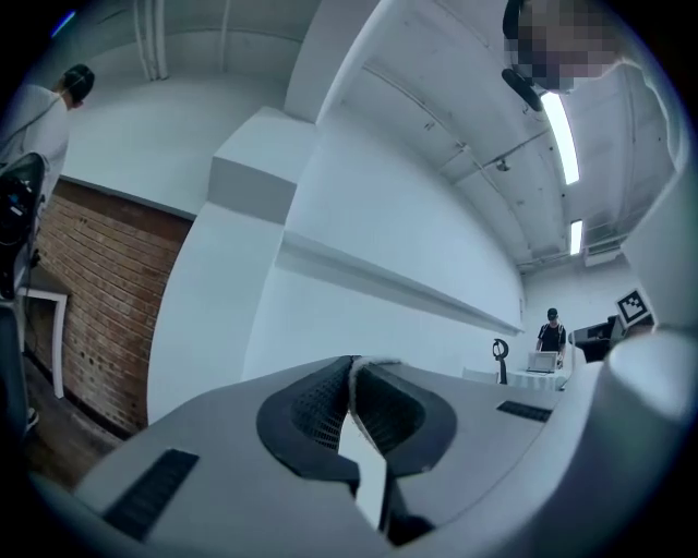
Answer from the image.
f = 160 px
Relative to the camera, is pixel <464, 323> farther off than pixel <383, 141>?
yes

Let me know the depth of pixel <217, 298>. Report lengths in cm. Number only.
56.9

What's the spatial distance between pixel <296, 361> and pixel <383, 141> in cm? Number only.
200.6

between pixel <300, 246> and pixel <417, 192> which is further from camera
pixel <417, 192>

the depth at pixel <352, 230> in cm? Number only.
99.2

